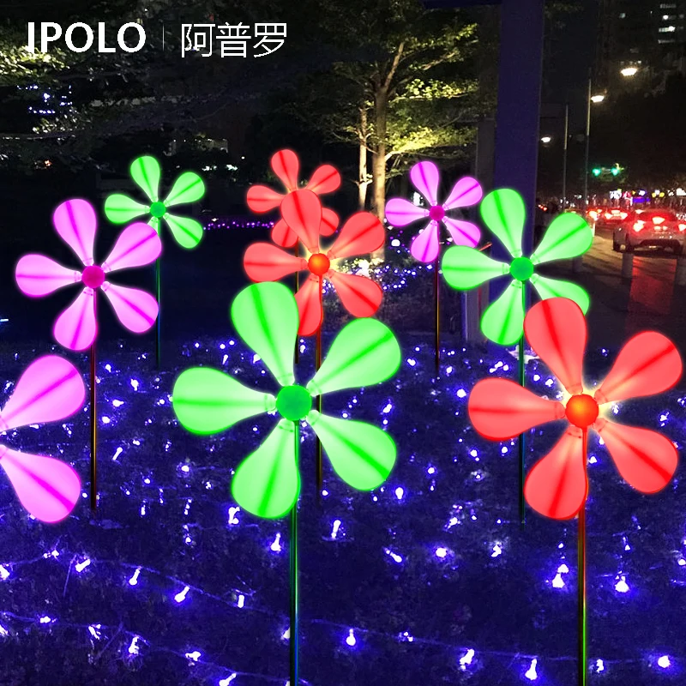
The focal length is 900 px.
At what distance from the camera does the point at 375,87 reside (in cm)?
1315

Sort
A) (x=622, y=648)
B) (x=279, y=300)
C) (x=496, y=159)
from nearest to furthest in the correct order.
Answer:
(x=279, y=300)
(x=622, y=648)
(x=496, y=159)

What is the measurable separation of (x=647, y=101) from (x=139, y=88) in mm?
29643

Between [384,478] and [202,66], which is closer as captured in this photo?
[384,478]

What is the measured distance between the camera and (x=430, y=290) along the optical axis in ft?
35.0

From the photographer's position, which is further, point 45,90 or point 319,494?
point 45,90

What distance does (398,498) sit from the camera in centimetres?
469

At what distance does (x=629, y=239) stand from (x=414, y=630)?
1751 centimetres

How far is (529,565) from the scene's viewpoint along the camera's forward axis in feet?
13.1

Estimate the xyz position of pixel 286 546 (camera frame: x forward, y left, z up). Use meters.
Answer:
(4.12, 0.26, -0.94)

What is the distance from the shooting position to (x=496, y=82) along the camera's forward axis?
13492 millimetres

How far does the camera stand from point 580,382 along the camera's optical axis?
97.7 inches

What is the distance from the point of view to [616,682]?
10.3 feet

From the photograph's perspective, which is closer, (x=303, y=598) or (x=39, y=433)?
(x=303, y=598)

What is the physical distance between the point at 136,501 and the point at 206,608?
113 centimetres

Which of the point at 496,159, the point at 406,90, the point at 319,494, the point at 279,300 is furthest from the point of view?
the point at 406,90

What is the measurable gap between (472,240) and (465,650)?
3.92 metres

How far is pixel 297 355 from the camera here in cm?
602

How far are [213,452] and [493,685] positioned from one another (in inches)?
104

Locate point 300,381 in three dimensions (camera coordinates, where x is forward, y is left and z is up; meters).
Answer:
(6.34, 0.30, -0.27)

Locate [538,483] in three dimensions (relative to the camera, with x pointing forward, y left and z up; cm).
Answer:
(245, -53, -38)

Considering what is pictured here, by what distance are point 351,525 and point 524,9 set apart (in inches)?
175

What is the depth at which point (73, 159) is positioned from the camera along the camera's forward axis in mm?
8188
